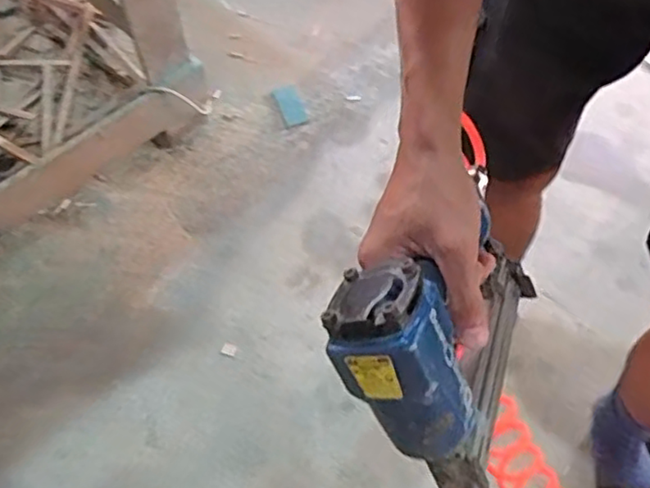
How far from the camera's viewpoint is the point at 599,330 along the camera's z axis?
46.98 inches

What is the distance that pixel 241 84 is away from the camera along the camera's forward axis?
1.466m

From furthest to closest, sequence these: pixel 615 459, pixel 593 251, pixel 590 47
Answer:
pixel 593 251 > pixel 615 459 > pixel 590 47

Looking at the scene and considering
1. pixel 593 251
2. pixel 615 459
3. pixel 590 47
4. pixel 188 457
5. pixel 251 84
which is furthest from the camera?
pixel 251 84

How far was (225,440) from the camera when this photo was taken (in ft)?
3.535

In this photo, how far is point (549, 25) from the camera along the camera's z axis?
0.548m

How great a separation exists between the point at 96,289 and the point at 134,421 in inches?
10.74

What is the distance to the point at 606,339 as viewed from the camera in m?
1.180

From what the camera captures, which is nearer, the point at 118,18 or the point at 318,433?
the point at 318,433

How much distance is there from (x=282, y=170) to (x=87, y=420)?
0.590 meters

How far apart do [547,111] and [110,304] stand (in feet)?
2.955

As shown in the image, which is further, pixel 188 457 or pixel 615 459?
pixel 188 457

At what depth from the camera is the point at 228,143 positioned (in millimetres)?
1390

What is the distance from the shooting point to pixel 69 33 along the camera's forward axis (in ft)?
5.096

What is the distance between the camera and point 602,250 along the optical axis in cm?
126.2

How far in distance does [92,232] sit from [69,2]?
2.287 feet

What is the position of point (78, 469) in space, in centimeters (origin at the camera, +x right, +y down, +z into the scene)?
(-38.4, 33.9, 106.6)

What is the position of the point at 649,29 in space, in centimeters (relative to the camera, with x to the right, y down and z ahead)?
(28.8, -19.2, 53.5)

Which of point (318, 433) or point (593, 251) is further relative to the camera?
point (593, 251)

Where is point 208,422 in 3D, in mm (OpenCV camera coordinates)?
(-187, 278, 1091)

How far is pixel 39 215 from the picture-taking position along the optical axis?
124.9cm

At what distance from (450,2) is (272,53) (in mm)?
1174

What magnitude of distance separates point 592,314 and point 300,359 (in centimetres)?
54.9
